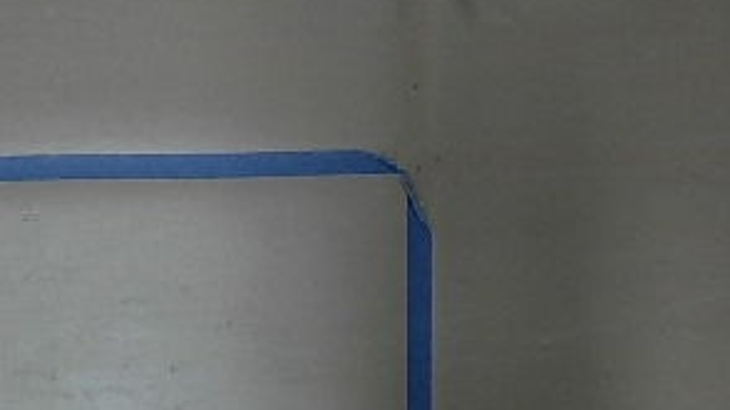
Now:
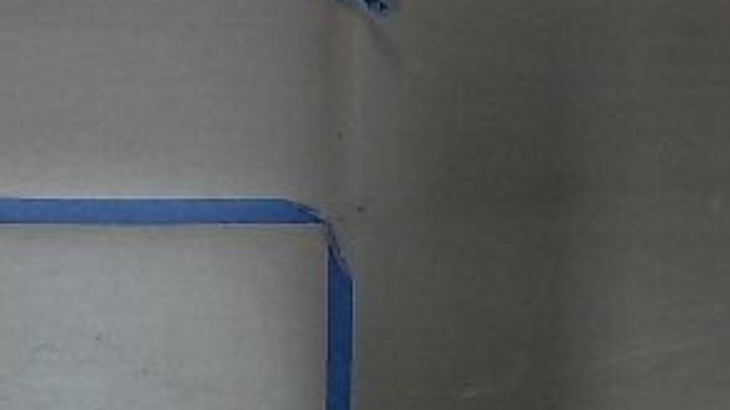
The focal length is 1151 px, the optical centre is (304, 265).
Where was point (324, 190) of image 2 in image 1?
[401, 140]
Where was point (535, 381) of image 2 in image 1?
[611, 325]
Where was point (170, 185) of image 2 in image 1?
[251, 138]
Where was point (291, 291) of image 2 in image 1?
[371, 241]
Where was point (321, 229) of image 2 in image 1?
[399, 179]
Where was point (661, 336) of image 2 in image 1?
out of view
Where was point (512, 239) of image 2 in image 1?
[587, 186]
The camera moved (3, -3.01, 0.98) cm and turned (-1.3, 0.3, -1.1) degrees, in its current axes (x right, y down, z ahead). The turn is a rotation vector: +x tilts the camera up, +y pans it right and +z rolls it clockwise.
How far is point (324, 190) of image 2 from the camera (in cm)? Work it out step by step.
In image 1: (401, 140)
Lens distortion: small
Corrected for the turn = (401, 140) rotated by (1.3, -0.3, 1.1) degrees = (398, 115)
Shift in y = 115 − 190 = -75 px
Pixels from centre = 115 − 265 = -150 px
Depth = (focal length × move down − pixels from centre × move ahead) ÷ shift = (1151 × (-3.01) − (-150) × 0.98) ÷ (-75) = (-3464.51 − (-147)) ÷ (-75) = -3317.51 ÷ (-75) = 44.2 cm
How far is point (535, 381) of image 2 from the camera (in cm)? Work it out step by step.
In image 1: (611, 325)
Lens distortion: small
Corrected for the turn = (611, 325) rotated by (1.3, -0.3, 1.1) degrees = (603, 305)
Shift in y = 305 − 381 = -76 px
Pixels from centre = 305 − 265 = 40 px
Depth = (focal length × move down − pixels from centre × move ahead) ÷ shift = (1151 × (-3.01) − 40 × 0.98) ÷ (-76) = (-3464.51 − 39.2) ÷ (-76) = -3503.71 ÷ (-76) = 46.1 cm
